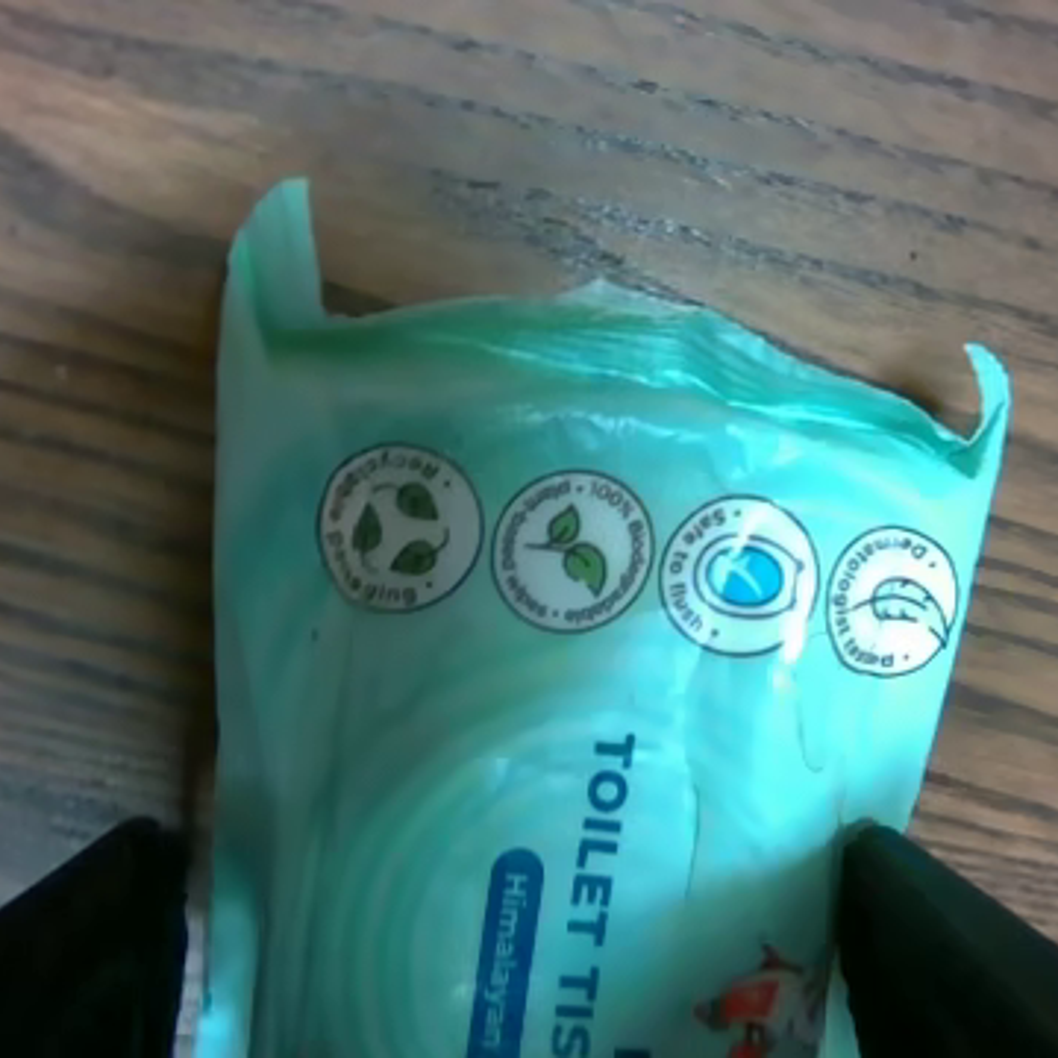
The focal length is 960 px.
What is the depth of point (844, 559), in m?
0.085
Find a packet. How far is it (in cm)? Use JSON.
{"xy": [598, 539], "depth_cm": 7.9}
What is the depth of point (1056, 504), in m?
0.112
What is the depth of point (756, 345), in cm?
9.3
